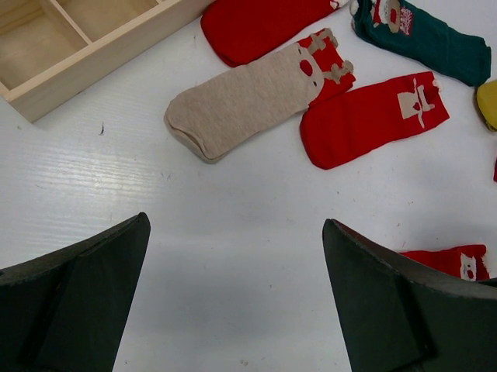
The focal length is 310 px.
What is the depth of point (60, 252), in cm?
9.6
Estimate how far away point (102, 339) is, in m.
0.10
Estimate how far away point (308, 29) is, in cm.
39.2
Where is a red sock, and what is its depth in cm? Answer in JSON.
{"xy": [242, 29], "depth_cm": 35.0}
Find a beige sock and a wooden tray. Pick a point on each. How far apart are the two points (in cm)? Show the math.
Beige sock: at (214, 115), depth ~ 32.6 cm
Wooden tray: at (60, 46), depth ~ 29.2 cm
Gap across the image ~ 15.8 cm
Depth gap = 32.6 - 29.2 = 3.4 cm
Distance = sqrt(gap across the image**2 + depth gap**2) = sqrt(15.8**2 + 3.4**2) = 16.2 cm
